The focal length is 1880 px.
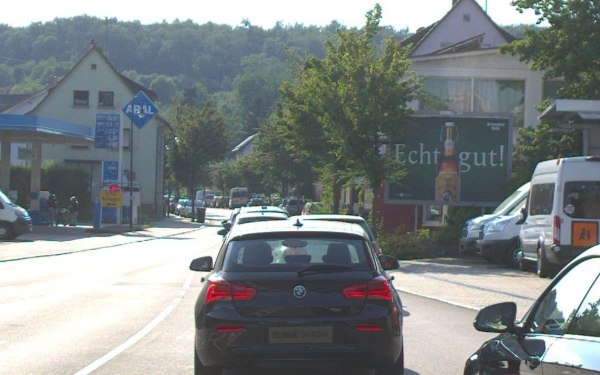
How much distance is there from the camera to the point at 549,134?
188 ft

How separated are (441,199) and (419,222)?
6.25 meters

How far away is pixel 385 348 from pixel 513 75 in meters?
48.6

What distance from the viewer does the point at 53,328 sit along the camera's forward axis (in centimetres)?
2385

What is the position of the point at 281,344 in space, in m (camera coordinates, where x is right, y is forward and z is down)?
(-0.14, 14.57, 1.21)

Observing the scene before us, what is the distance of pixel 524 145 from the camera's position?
186 feet

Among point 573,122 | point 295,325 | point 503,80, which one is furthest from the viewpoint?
point 503,80

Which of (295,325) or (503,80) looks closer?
(295,325)

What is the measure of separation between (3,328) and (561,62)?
35.8 meters

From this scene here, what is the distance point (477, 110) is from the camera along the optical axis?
56.8m

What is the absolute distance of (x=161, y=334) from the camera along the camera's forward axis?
2307cm

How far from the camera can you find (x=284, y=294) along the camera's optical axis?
15.0 m

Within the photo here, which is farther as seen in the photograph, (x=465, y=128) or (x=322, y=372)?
(x=465, y=128)

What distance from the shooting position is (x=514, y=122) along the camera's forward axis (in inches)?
2235

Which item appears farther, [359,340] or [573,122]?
[573,122]

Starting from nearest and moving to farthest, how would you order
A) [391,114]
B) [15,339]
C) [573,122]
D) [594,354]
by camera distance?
[594,354], [15,339], [391,114], [573,122]

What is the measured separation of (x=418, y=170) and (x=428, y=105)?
6546 mm

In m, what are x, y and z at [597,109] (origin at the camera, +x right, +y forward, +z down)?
(8.44, 53.31, -2.20)

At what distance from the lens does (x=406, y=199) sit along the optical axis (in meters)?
56.9

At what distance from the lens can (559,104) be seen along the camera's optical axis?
62.7 meters

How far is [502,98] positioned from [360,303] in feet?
160

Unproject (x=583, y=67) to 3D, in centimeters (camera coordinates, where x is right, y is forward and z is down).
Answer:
(839, 5558, -352)

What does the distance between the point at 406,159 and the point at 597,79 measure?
20.3ft
